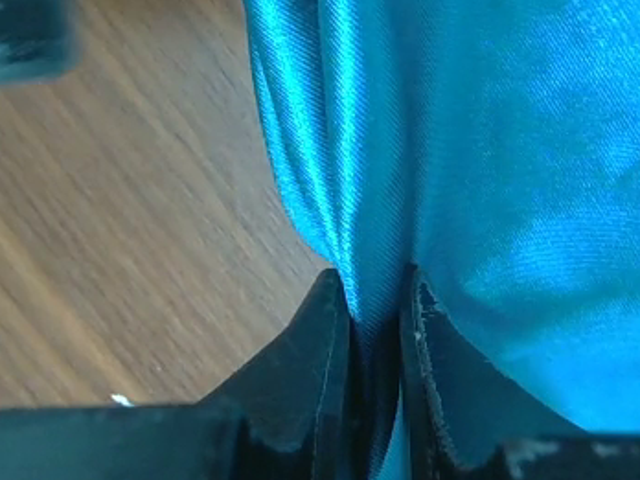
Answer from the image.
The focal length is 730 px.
Query: Which of these two is further from the camera: the spot at pixel column 400, row 392, the spot at pixel column 436, row 414?
Result: spot at pixel column 400, row 392
Query: Find the real distance, not the image one, between the spot at pixel column 436, row 414 and the spot at pixel column 15, row 41. [metres]
Result: 0.068
Query: Which is the closer of the two, the spot at pixel column 605, row 6 or the spot at pixel column 15, row 41?
Result: spot at pixel column 15, row 41
Query: camera to the spot at pixel column 105, row 431 distance pls
[metres]
Result: 0.035
